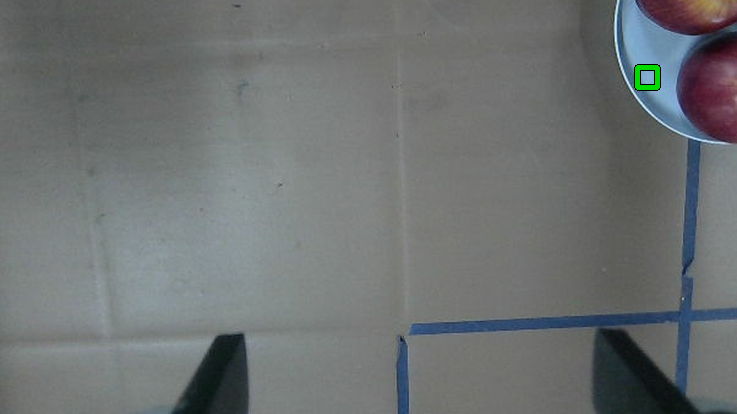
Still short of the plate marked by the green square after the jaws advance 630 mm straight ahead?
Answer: no
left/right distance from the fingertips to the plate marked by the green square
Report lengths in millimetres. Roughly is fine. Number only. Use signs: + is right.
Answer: 194
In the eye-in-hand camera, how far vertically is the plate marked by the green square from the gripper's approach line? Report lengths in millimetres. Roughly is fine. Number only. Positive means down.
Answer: -77
